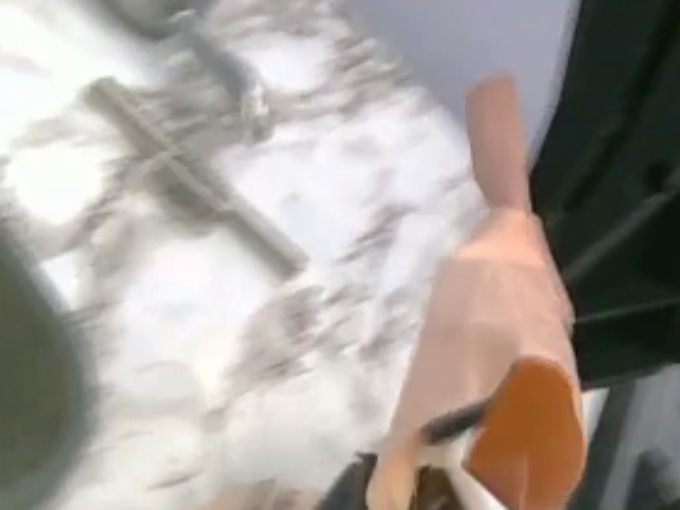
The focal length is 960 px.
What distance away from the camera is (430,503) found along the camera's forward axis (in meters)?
0.12

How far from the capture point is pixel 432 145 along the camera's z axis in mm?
762

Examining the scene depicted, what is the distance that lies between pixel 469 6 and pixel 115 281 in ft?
1.51

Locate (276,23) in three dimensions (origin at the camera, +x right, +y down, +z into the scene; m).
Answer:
(-0.043, -0.164, 0.716)

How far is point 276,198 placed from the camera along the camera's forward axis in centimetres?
59.1

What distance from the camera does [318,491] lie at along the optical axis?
1.513 feet

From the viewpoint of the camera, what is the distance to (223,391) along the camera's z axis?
1.539 feet

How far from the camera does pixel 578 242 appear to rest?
230 mm

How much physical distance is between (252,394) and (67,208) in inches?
4.95

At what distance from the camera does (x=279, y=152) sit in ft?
2.03

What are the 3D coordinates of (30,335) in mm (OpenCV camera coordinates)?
(-112, 30, 360)

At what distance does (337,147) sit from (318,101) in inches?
1.61

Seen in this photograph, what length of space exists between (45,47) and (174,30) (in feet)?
0.28

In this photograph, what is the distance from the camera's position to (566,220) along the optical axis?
0.23m

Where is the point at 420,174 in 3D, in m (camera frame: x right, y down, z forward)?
(0.061, -0.058, 0.718)

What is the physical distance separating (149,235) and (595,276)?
313mm

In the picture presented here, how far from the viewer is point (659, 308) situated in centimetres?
25.0
